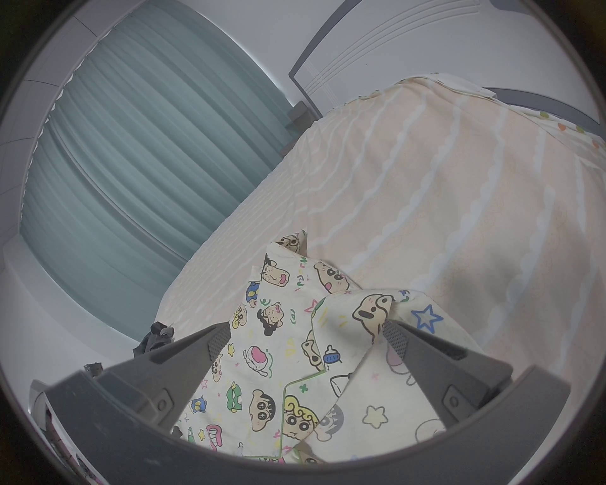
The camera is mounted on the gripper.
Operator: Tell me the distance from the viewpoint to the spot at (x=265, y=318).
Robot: 8.9 inches
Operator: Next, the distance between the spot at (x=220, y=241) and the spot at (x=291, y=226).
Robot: 22.9 inches
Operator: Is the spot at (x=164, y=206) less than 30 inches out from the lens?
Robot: No
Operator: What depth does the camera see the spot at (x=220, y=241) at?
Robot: 31.1 inches
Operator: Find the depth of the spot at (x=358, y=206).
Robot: 10.2 inches
